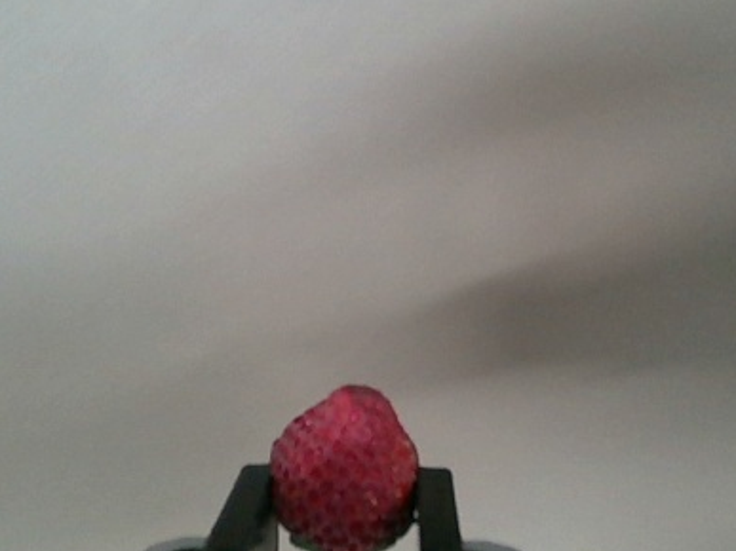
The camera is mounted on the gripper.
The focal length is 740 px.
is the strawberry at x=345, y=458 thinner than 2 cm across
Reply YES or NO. NO
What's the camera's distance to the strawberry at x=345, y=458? Roughly 0.146 m.
